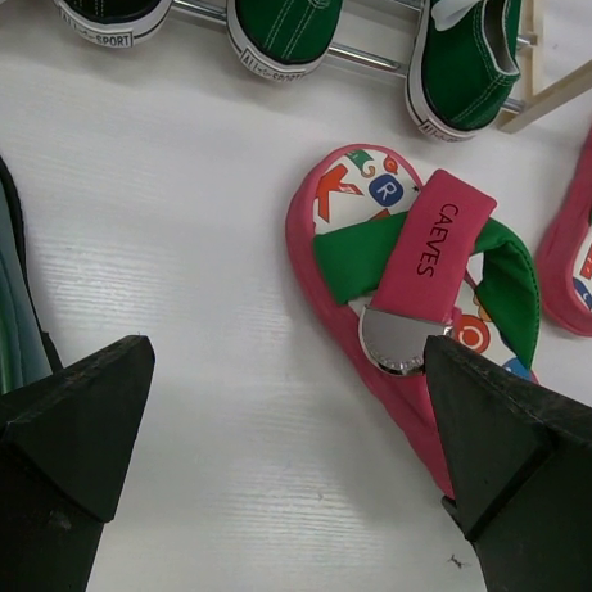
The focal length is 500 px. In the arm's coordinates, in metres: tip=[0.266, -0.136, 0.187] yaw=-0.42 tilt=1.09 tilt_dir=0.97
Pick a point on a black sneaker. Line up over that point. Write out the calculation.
Black sneaker: at (116, 10)
Going straight down, the gripper lands at: (205, 362)
Error right in the picture ~ -0.062 m
Error up in the picture ~ 0.177 m
Picture right, in the arm's axes = (cos(yaw), sin(yaw)) = (cos(-0.42), sin(-0.42)) = (0.913, -0.408)
Picture up, in the arm's axes = (-sin(yaw), cos(yaw)) = (0.408, 0.913)
Move = error right * picture right + error up * picture up = -0.062 * (0.913, -0.408) + 0.177 * (0.408, 0.913) = (0.016, 0.187) m
New position = tip + move = (0.266, -0.136) + (0.016, 0.187) = (0.282, 0.051) m
Length of the move = sqrt(0.016**2 + 0.187**2) = 0.188 m
Lined up before moving (within 0.02 m)? 0.188 >= 0.02, so no
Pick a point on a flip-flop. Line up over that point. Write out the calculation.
Flip-flop: at (382, 244)
Going straight down, the gripper lands at: (205, 362)
Error right in the picture ~ 0.096 m
Error up in the picture ~ 0.070 m
Picture right, in the arm's axes = (cos(yaw), sin(yaw)) = (cos(-0.42), sin(-0.42)) = (0.913, -0.408)
Picture up, in the arm's axes = (-sin(yaw), cos(yaw)) = (0.408, 0.913)
Move = error right * picture right + error up * picture up = 0.096 * (0.913, -0.408) + 0.070 * (0.408, 0.913) = (0.116, 0.025) m
New position = tip + move = (0.266, -0.136) + (0.116, 0.025) = (0.382, -0.111) m
Length of the move = sqrt(0.116**2 + 0.025**2) = 0.119 m
Lined up before moving (within 0.02 m)? 0.119 >= 0.02, so no
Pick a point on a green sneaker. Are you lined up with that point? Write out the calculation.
Green sneaker: at (464, 72)
Going straight down, the gripper lands at: (205, 362)
Error right in the picture ~ 0.136 m
Error up in the picture ~ 0.173 m
Picture right, in the arm's axes = (cos(yaw), sin(yaw)) = (cos(-0.42), sin(-0.42)) = (0.913, -0.408)
Picture up, in the arm's axes = (-sin(yaw), cos(yaw)) = (0.408, 0.913)
Move = error right * picture right + error up * picture up = 0.136 * (0.913, -0.408) + 0.173 * (0.408, 0.913) = (0.195, 0.102) m
New position = tip + move = (0.266, -0.136) + (0.195, 0.102) = (0.461, -0.034) m
Length of the move = sqrt(0.195**2 + 0.102**2) = 0.220 m
Lined up (within 0.02 m)? 0.220 >= 0.02, so no
